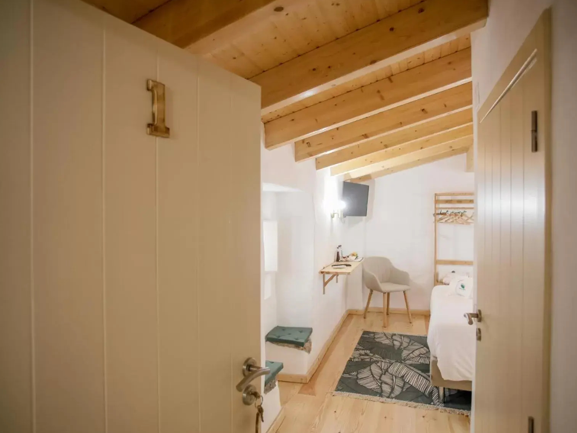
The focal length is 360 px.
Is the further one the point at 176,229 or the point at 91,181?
the point at 176,229

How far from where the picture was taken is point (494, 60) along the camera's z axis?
1518 millimetres

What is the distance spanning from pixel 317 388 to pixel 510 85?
3145 millimetres

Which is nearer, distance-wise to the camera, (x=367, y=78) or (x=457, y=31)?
(x=457, y=31)

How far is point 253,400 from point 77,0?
1245mm

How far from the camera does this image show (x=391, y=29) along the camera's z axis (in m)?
1.81

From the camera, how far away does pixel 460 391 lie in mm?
3396

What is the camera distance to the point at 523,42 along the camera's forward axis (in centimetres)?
108

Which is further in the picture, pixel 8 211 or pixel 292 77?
pixel 292 77

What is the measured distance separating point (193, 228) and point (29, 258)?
41cm

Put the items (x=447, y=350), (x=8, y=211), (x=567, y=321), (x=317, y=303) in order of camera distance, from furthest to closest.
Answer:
(x=317, y=303) > (x=447, y=350) > (x=567, y=321) > (x=8, y=211)

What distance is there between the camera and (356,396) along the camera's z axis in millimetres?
3302

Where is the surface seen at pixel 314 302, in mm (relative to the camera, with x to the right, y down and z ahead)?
(279, 940, 3935)

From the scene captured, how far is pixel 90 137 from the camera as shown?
31.0 inches

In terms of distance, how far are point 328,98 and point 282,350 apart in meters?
2.43

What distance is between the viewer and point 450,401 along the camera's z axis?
319 cm

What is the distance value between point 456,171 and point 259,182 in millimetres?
5276

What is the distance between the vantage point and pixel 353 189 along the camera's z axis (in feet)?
18.3

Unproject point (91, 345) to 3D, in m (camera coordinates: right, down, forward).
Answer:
(-0.44, 0.29, 0.81)

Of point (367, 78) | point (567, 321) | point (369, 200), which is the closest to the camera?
point (567, 321)

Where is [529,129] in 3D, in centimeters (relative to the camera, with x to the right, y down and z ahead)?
(66, -24, 98)

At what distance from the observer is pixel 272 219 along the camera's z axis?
13.1ft

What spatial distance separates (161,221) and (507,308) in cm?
116
